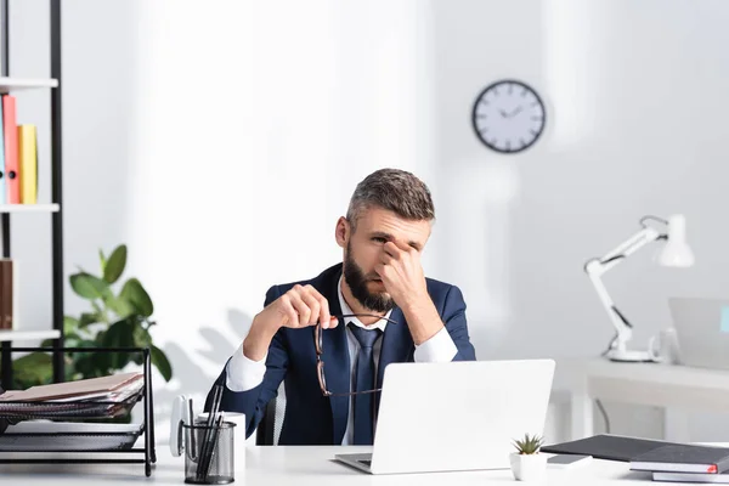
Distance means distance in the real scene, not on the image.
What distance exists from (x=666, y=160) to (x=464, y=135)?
2.94 feet

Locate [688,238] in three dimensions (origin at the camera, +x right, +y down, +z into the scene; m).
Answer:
(1.41, -0.02, 4.86)

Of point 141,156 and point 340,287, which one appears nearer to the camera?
point 340,287

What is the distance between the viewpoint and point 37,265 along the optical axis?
4.09m

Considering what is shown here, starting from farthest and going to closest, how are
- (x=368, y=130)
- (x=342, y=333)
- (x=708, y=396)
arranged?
(x=368, y=130) > (x=708, y=396) > (x=342, y=333)

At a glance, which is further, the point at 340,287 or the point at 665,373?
the point at 665,373

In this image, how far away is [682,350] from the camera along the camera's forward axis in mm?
3990

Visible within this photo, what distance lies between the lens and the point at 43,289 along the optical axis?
13.5 ft

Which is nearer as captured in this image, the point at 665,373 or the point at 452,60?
the point at 665,373

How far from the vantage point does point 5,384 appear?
3625 mm

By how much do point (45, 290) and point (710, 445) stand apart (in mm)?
2732

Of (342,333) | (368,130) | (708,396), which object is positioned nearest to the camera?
(342,333)

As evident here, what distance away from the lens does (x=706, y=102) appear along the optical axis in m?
4.87

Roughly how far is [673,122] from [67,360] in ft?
8.98

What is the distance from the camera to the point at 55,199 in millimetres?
3453

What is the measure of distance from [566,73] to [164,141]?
1767 mm

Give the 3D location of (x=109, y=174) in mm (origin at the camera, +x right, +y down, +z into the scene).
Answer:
(-965, -260, 4242)

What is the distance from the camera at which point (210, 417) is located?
6.10 ft

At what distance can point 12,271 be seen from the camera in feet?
11.1

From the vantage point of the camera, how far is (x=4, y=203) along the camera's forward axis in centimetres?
337

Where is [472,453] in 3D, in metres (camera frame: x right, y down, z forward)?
(0.18, 0.36, 1.90)

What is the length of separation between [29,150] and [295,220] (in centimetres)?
140

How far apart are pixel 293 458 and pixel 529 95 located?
10.1 feet
